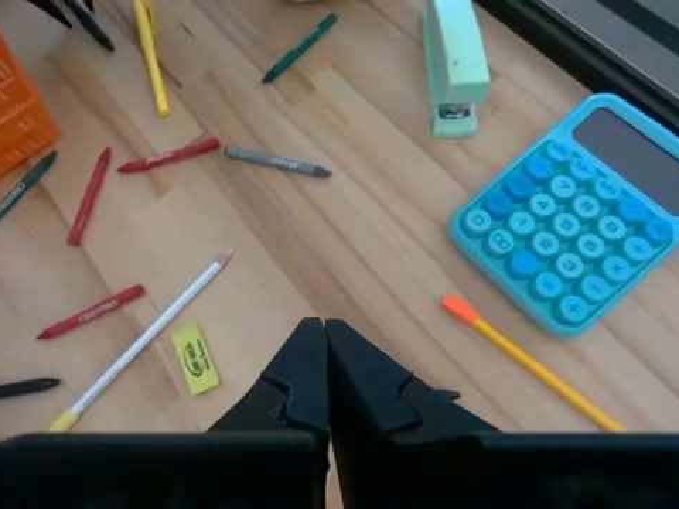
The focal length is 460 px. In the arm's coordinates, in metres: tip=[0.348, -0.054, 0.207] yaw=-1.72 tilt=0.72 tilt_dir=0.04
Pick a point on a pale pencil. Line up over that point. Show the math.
Pale pencil: pixel (139, 347)
Where the gripper would land: (347, 391)
Offset right in the picture: about -0.147 m
Offset up in the picture: about 0.030 m
Picture right, in the arm's axes = (cos(yaw), sin(yaw)) = (cos(-1.72), sin(-1.72)) = (-0.149, -0.989)
Picture up, in the arm's axes = (-sin(yaw), cos(yaw)) = (0.989, -0.149)
Move = offset right * picture right + offset up * picture up = -0.147 * (-0.149, -0.989) + 0.030 * (0.989, -0.149) = (0.052, 0.141) m
Goal = tip + move = (0.348, -0.054) + (0.052, 0.141) = (0.400, 0.087) m
Length of the move = sqrt(0.052^2 + 0.141^2) = 0.150 m
Already lined up (within 0.02 m)? 0.150 >= 0.02, so no
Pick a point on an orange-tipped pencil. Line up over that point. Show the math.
Orange-tipped pencil: pixel (528, 362)
Where the gripper would land: (347, 391)
Offset right in the picture: about 0.118 m
Offset up in the picture: about 0.017 m
Picture right, in the arm's axes = (cos(yaw), sin(yaw)) = (cos(-1.72), sin(-1.72)) = (-0.149, -0.989)
Picture up, in the arm's axes = (-sin(yaw), cos(yaw)) = (0.989, -0.149)
Move = offset right * picture right + offset up * picture up = 0.118 * (-0.149, -0.989) + 0.017 * (0.989, -0.149) = (-0.001, -0.119) m
Goal = tip + move = (0.348, -0.054) + (-0.001, -0.119) = (0.347, -0.173) m
Length of the move = sqrt((-0.001)^2 + (-0.119)^2) = 0.119 m
Already lined up (within 0.02 m)? 0.119 >= 0.02, so no
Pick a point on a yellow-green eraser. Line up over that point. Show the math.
Yellow-green eraser: pixel (195, 358)
Where the gripper would land: (347, 391)
Offset right in the picture: about -0.105 m
Offset up in the picture: about 0.023 m
Picture right, in the arm's axes = (cos(yaw), sin(yaw)) = (cos(-1.72), sin(-1.72)) = (-0.149, -0.989)
Picture up, in the arm's axes = (-sin(yaw), cos(yaw)) = (0.989, -0.149)
Move = offset right * picture right + offset up * picture up = -0.105 * (-0.149, -0.989) + 0.023 * (0.989, -0.149) = (0.038, 0.100) m
Goal = tip + move = (0.348, -0.054) + (0.038, 0.100) = (0.386, 0.046) m
Length of the move = sqrt(0.038^2 + 0.100^2) = 0.107 m
Already lined up (within 0.02 m)? 0.107 >= 0.02, so no
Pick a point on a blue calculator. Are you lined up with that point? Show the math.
Blue calculator: pixel (592, 205)
Where the gripper would land: (347, 391)
Offset right in the picture: about 0.167 m
Offset up in the picture: about 0.115 m
Picture right, in the arm's axes = (cos(yaw), sin(yaw)) = (cos(-1.72), sin(-1.72)) = (-0.149, -0.989)
Picture up, in the arm's axes = (-sin(yaw), cos(yaw)) = (0.989, -0.149)
Move = offset right * picture right + offset up * picture up = 0.167 * (-0.149, -0.989) + 0.115 * (0.989, -0.149) = (0.089, -0.182) m
Goal = tip + move = (0.348, -0.054) + (0.089, -0.182) = (0.437, -0.236) m
Length of the move = sqrt(0.089^2 + (-0.182)^2) = 0.203 m
Lined up (within 0.02 m)? 0.203 >= 0.02, so no
